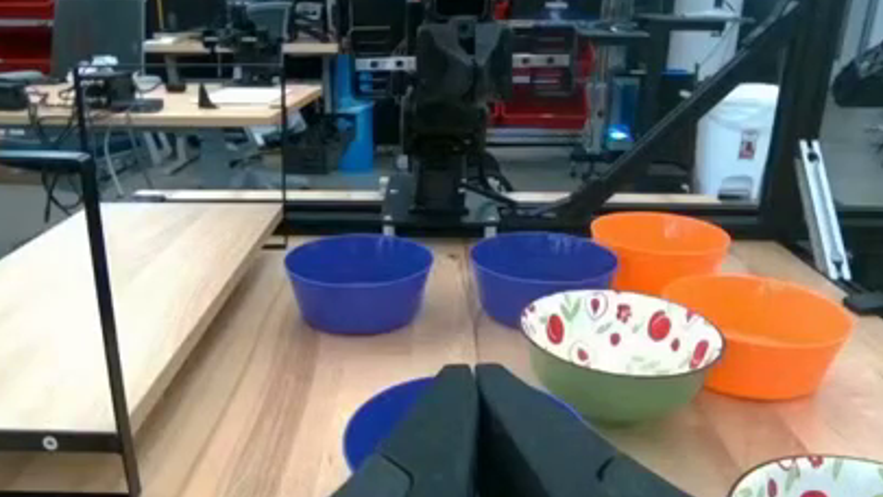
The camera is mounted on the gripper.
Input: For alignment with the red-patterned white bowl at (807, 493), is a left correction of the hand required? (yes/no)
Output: No.
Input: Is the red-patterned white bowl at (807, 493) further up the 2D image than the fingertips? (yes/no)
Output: No.
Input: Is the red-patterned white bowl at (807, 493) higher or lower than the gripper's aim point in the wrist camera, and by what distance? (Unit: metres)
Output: Down: 0.14 m.
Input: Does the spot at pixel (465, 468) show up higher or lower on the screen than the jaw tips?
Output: Lower.
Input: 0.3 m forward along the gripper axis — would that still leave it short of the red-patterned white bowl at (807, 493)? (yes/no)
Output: No.
